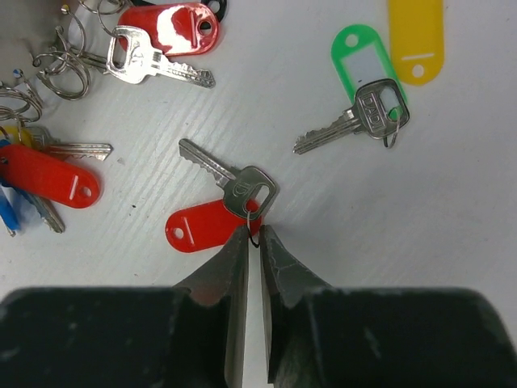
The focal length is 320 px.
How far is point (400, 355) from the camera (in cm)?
3.0
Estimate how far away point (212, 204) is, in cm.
15.2
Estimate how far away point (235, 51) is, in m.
0.15
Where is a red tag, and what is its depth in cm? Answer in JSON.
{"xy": [173, 26], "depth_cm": 14.3}
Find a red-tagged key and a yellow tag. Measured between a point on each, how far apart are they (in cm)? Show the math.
Red-tagged key: pixel (29, 170), depth ~ 15.0 cm
Yellow tag: pixel (417, 48), depth ~ 13.6 cm
Offset in the image plane ~ 18.7 cm
Depth offset = 15.0 - 13.6 = 1.4 cm
Distance = sqrt(offset in the image plane**2 + depth offset**2) = sqrt(18.7**2 + 1.4**2) = 18.8 cm
